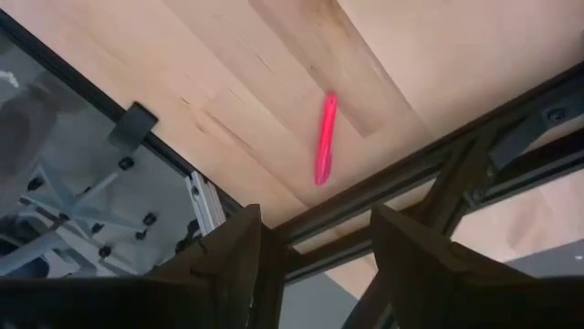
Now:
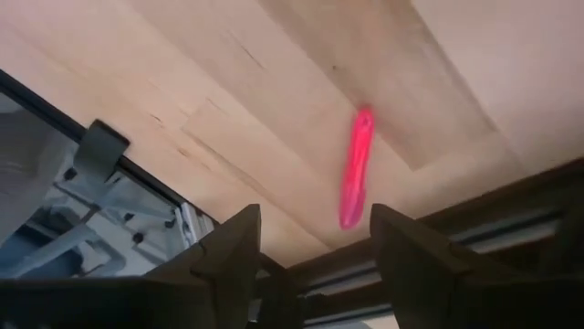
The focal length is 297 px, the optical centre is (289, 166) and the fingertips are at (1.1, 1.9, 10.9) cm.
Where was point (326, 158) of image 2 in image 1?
[305, 130]
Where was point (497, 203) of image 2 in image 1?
[418, 159]
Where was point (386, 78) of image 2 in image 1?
[344, 74]
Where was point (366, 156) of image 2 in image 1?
[332, 127]
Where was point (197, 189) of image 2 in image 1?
[207, 159]
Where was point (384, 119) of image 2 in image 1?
[343, 100]
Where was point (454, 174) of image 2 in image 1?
[390, 139]
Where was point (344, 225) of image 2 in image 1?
[317, 183]
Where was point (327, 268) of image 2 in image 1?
[302, 223]
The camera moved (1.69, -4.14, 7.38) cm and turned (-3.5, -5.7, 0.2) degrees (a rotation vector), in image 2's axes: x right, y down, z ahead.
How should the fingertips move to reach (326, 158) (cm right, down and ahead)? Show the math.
Match in image 1: (305, 130)
Lens distortion: small
Corrected for the turn = (305, 130) rotated by (3.5, 5.7, -0.2) degrees = (335, 111)
Disparity in y = 111 − 158 = -47 px
Pixels from centre = 111 − 166 = -55 px
Depth = (focal length × move down − pixels from centre × move ahead) ÷ disparity = (297 × (-4.14) − (-55) × 7.38) ÷ (-47) = (-1229.58 − (-405.9)) ÷ (-47) = -823.68 ÷ (-47) = 17.5 cm
Right of the camera = (x − centre x) × depth ÷ focal length = (326 − 289) × 17.5 ÷ 297 = 2.2 cm
Down from the camera = (y − centre y) × depth ÷ focal length = (158 − 166) × 17.5 ÷ 297 = -0.5 cm
From the fingertips = (right, down, depth) − fingertips = (2.2, -0.5, 17.5) − (1.1, 1.9, 10.9) = (1.1, -2.4, 6.6) cm
Would closing now pinch that exact spot? no
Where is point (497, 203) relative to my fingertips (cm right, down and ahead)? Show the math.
Match in image 1: (418, 159)
Lens distortion: small
Corrected for the turn = (418, 159) rotated by (3.5, 5.7, -0.2) degrees = (455, 139)
Disparity in y = 139 − 203 = -64 px
Pixels from centre = 139 − 166 = -27 px
Depth = (focal length × move down − pixels from centre × move ahead) ÷ disparity = (297 × (-4.14) − (-27) × 7.38) ÷ (-64) = (-1229.58 − (-199.26)) ÷ (-64) = -1030.32 ÷ (-64) = 16.1 cm
Right of the camera = (x − centre x) × depth ÷ focal length = (497 − 289) × 16.1 ÷ 297 = 11.3 cm
Down from the camera = (y − centre y) × depth ÷ focal length = (203 − 166) × 16.1 ÷ 297 = 2.0 cm
From the fingertips = (right, down, depth) − fingertips = (11.3, 2.0, 16.1) − (1.1, 1.9, 10.9) = (10.2, 0.1, 5.2) cm
Would closing now pinch that exact spot? no
